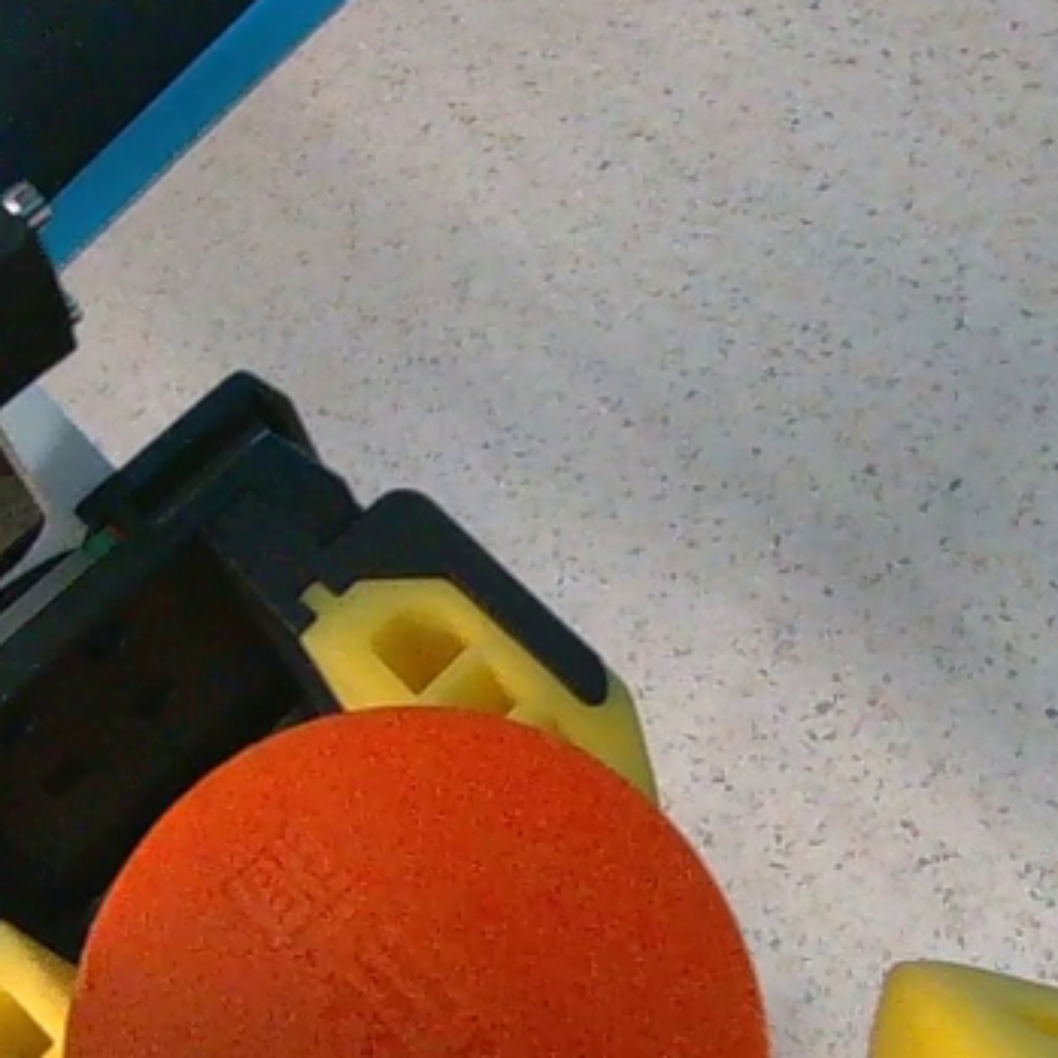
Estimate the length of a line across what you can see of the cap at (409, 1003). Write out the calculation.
Physical size ≈ 4.8 cm
Endpoints: (71, 1003), (762, 1003)
Size in pixels = 762 - 71 = 691 px
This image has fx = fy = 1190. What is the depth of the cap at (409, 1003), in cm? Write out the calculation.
Depth = focal length * physical size / size in pixels = 1190 * 4.8 / 691 = 8.3 cm
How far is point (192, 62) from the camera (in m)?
0.691
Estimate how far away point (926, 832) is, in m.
0.341
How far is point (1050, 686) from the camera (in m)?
0.342
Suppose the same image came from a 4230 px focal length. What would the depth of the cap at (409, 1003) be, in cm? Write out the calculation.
Depth = focal length * physical size / size in pixels = 4230 * 4.8 / 691 = 29.4 cm
